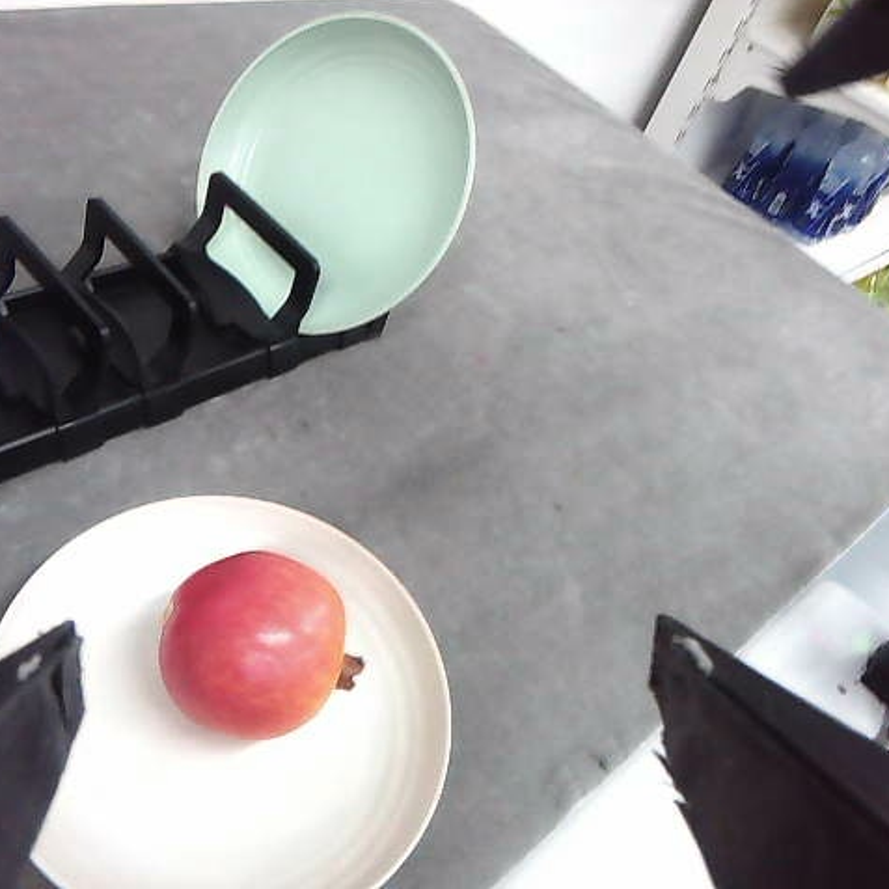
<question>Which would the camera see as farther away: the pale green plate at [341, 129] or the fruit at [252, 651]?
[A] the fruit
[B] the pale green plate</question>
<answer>[B] the pale green plate</answer>
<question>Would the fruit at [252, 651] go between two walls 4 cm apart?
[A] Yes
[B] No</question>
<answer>[B] No</answer>
